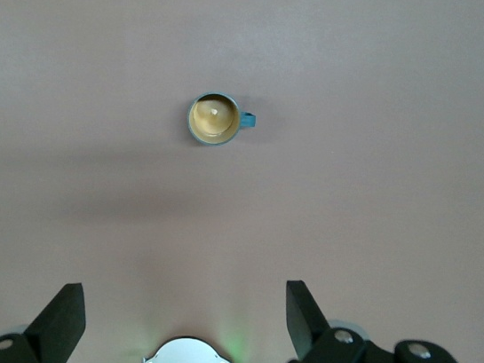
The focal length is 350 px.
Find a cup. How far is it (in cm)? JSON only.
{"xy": [217, 119], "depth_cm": 61.0}
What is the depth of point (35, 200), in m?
0.665
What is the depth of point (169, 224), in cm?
66.7
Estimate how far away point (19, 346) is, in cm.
10.4
